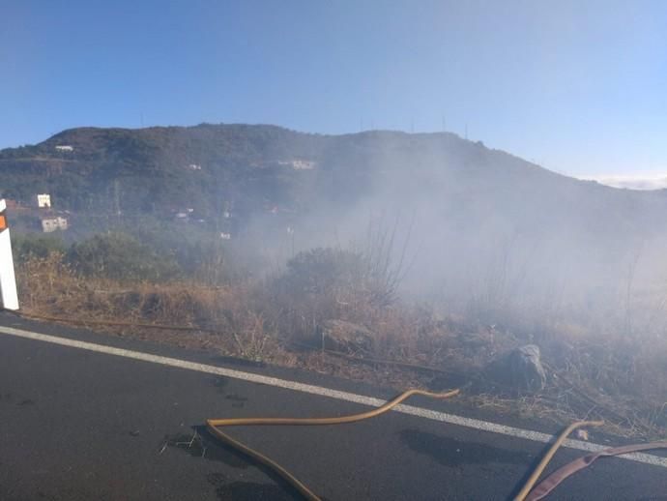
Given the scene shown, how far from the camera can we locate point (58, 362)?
4.57 metres

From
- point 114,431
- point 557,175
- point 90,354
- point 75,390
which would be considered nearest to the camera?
point 114,431

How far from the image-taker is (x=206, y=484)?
2840 mm

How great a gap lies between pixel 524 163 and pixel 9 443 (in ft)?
99.7

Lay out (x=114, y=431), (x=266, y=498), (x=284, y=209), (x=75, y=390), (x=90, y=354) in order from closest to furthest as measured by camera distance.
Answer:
(x=266, y=498), (x=114, y=431), (x=75, y=390), (x=90, y=354), (x=284, y=209)

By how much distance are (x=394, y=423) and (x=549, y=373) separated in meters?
1.85

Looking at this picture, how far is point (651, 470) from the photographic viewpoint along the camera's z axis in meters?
3.12

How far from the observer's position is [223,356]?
4855 millimetres

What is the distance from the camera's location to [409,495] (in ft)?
9.21

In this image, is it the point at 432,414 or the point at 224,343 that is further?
the point at 224,343

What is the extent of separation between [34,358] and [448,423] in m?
3.72

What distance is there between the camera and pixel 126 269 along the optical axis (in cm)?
1015

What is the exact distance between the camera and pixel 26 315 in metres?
5.91

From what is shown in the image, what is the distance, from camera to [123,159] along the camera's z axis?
86.9 ft

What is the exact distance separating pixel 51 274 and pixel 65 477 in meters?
5.59

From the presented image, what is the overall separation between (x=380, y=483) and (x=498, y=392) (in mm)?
1793

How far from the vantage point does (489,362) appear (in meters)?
4.84

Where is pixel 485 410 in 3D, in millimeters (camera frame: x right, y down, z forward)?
(1188, 1249, 3938)

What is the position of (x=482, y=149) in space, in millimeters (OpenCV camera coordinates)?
(9144, -6185, 30891)

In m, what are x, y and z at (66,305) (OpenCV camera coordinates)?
(-3.42, 0.70, 6.46)

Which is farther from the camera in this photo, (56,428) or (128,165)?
(128,165)

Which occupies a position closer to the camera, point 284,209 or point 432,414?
point 432,414

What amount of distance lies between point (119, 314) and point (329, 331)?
273 cm
